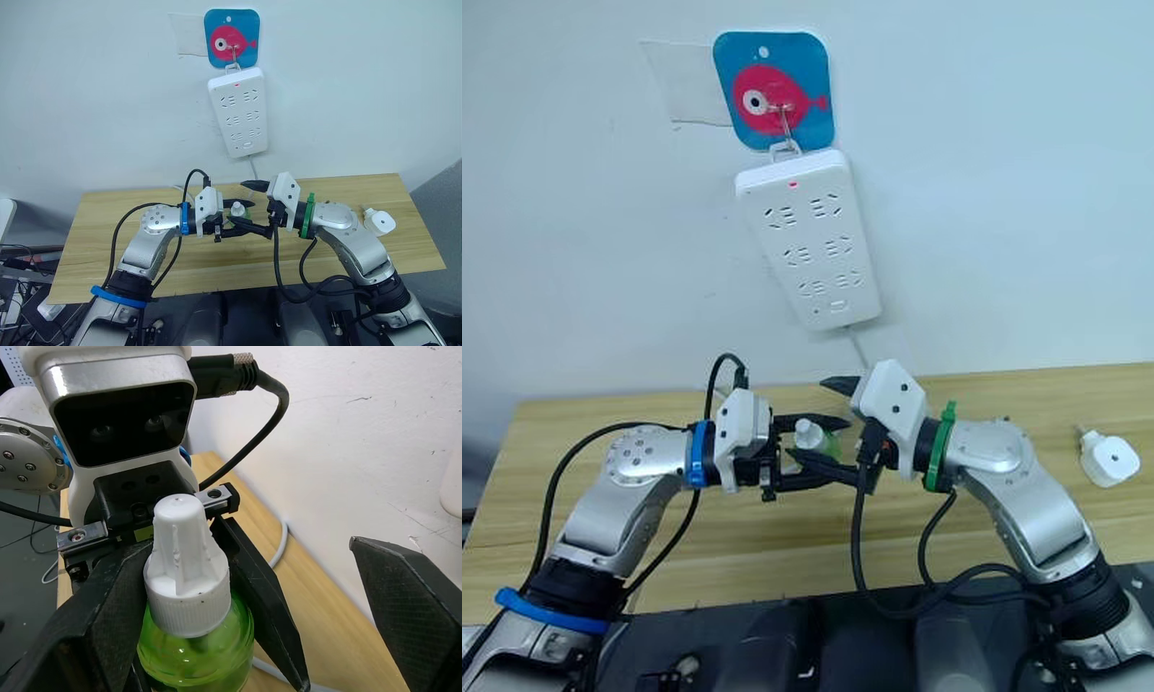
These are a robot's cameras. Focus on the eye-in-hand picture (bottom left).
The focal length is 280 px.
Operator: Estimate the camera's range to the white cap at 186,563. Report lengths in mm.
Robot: 84 millimetres.
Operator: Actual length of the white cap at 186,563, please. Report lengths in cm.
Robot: 4.5 centimetres.
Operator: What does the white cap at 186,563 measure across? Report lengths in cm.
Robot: 2.6 centimetres.
